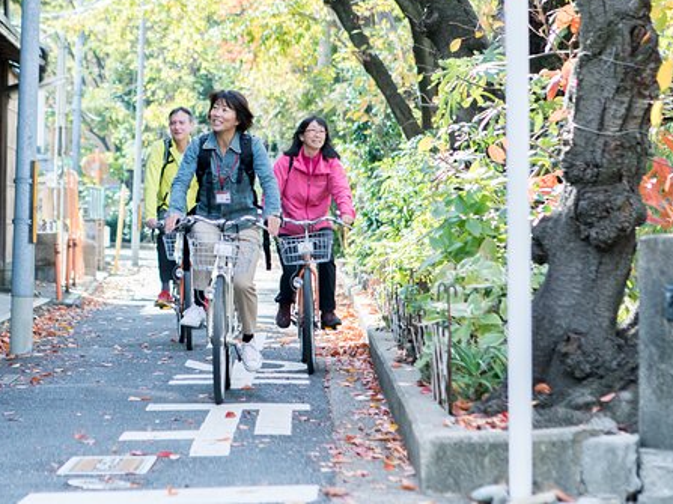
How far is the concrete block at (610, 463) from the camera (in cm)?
1192.2
